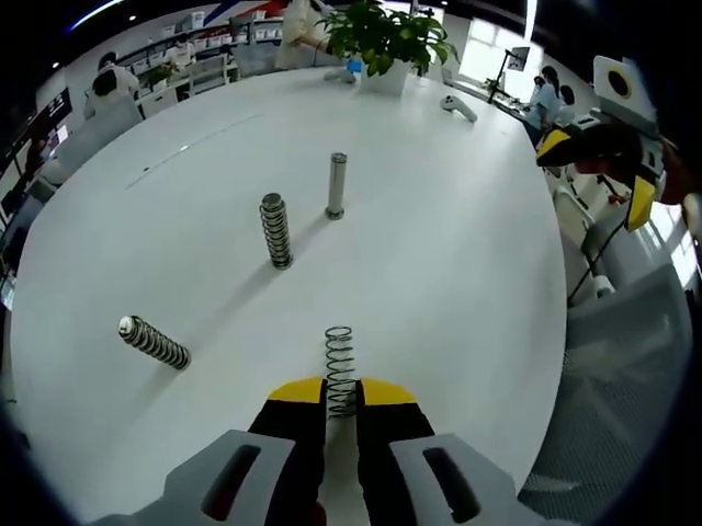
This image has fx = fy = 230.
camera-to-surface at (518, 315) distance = 16.0 cm
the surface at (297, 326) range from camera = 14.3 cm
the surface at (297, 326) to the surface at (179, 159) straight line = 32.7 cm
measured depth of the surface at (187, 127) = 34.2 cm
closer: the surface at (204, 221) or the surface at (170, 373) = the surface at (170, 373)
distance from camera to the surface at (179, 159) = 25.8 cm
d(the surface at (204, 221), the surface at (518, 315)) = 29.8 cm
